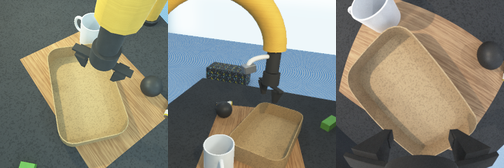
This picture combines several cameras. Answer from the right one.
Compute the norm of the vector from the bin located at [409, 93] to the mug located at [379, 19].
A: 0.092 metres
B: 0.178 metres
B
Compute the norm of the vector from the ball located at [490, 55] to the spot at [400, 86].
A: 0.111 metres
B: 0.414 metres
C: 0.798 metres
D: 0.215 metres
D
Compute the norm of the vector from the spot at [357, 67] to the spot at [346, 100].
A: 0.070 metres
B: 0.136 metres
B
